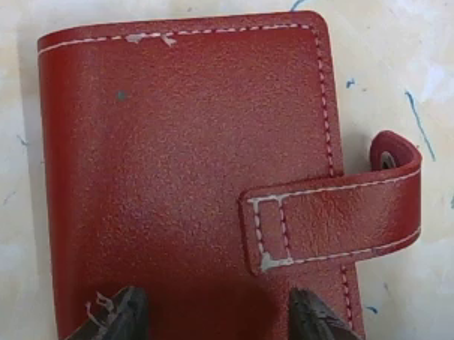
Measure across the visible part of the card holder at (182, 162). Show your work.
True size ≈ 9.2 cm
Edge pixels: (51, 257), (418, 231)
Apparent size = √((418 − 51)² + (257 − 231)²) = 368 px
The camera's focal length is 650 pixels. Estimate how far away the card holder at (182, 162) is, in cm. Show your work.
Depth = focal length × true size ÷ apparent size = 650 × 9.2 ÷ 368 = 16.2 cm
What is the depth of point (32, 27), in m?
0.16
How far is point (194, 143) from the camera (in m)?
0.15
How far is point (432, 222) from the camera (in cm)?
20.9
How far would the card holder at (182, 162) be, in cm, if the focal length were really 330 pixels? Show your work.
Depth = focal length × true size ÷ apparent size = 330 × 9.2 ÷ 368 = 8.2 cm
